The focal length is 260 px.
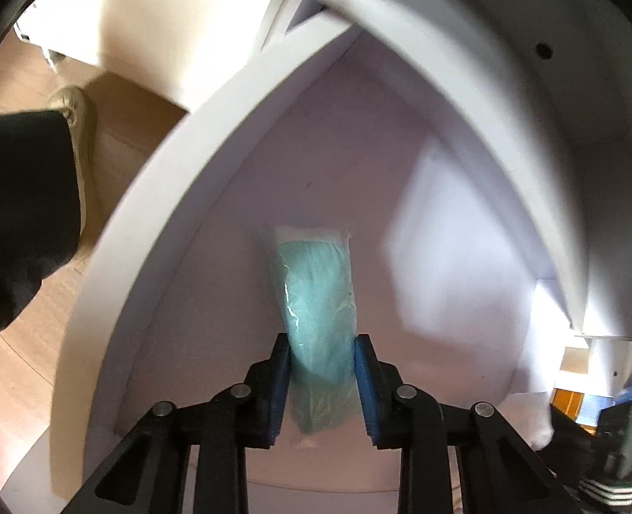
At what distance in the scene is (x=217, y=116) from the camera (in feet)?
0.261

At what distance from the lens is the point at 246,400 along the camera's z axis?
0.233 ft

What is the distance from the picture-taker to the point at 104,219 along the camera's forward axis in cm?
24.3

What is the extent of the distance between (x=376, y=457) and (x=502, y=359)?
0.223 metres

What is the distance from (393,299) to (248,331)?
10.4cm

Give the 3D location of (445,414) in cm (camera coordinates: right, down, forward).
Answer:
(4.2, 5.0, 6.5)

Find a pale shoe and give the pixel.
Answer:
(75, 103)

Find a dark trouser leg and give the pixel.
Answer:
(21, 209)

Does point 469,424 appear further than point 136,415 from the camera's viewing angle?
No

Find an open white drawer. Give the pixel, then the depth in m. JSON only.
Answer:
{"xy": [175, 145], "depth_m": 0.074}

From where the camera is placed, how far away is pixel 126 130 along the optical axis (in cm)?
25.0

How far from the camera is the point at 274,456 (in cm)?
14.1

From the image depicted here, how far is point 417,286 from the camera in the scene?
0.195 m

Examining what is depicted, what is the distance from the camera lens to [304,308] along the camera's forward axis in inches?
4.44

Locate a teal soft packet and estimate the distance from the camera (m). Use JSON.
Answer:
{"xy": [320, 290], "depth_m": 0.117}

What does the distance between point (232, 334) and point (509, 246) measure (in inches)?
13.18

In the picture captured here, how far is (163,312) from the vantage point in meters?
0.132

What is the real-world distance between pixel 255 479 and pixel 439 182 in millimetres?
286

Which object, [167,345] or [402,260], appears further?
[402,260]

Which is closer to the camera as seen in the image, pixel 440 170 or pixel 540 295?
pixel 440 170

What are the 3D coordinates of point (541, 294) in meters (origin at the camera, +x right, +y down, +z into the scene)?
(0.379, 0.057, 0.317)
